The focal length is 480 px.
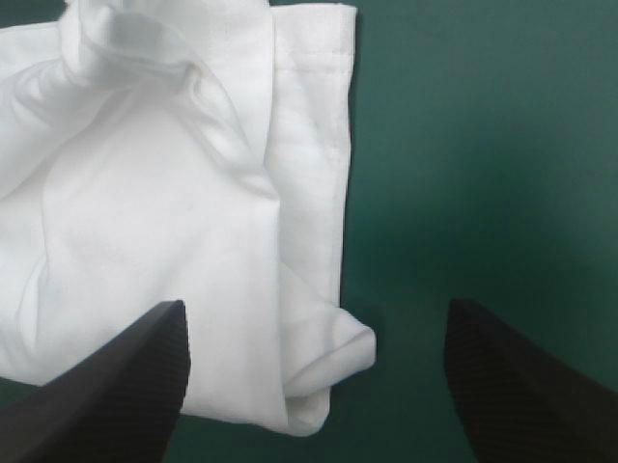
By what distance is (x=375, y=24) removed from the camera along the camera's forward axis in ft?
0.559

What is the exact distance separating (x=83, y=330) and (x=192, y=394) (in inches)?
2.48

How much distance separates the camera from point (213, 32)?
0.182 metres

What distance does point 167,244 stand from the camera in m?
0.194

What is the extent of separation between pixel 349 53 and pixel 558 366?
0.123 metres

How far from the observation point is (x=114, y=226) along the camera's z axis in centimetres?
20.4

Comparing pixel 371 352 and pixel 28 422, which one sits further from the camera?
pixel 371 352

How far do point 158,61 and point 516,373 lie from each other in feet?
0.518

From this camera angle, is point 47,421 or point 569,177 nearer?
point 47,421

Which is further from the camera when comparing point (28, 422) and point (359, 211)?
point (359, 211)

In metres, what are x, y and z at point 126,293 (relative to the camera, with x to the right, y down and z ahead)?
(-0.076, 0.036, 0.202)

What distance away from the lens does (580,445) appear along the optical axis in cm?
6.5

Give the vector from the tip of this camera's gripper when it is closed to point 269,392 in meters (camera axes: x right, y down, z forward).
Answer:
(-0.015, 0.031, 0.044)

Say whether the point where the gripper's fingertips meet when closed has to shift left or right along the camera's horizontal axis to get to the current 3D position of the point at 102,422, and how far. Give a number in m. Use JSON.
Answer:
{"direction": "left", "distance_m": 0.034}

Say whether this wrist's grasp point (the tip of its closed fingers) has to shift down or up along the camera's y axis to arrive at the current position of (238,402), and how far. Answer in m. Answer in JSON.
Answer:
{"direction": "down", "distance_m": 0.038}

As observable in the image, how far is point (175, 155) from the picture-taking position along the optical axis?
0.193 metres

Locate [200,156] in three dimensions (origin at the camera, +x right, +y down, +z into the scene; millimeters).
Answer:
(-43, -21, 189)

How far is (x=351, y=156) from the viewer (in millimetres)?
178

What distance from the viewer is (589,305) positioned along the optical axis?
15.5cm

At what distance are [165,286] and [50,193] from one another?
2.85 inches

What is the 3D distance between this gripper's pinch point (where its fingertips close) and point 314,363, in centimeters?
4.7

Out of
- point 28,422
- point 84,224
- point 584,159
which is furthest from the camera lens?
point 84,224

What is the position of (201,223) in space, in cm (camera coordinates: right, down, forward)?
(-4.2, 0.6, 18.8)

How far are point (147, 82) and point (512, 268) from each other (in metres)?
0.151

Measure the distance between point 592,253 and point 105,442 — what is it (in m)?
0.146

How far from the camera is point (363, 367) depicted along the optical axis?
16.6 centimetres

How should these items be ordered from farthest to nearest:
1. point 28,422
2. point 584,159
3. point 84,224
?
point 84,224 > point 584,159 > point 28,422
